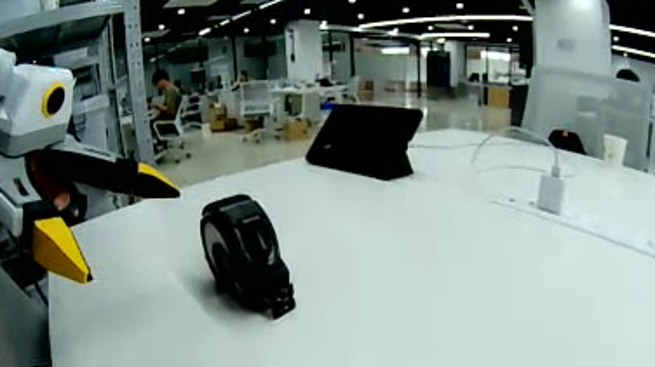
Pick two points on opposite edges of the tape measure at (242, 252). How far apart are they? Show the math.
True size: about 10.1 cm
Edge pixels: (224, 199), (263, 312)
Size in the image = sqrt((263 - 224)^2 + (312 - 199)^2) = 120 px
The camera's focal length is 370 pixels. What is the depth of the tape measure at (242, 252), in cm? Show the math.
Depth = focal length * true size / size in the image = 370 * 10.1 / 120 = 31.1 cm
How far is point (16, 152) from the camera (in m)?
0.20
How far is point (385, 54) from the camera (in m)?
4.93
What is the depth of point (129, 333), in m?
0.28
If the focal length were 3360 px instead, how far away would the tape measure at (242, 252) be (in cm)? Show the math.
Depth = focal length * true size / size in the image = 3360 * 10.1 / 120 = 282.8 cm
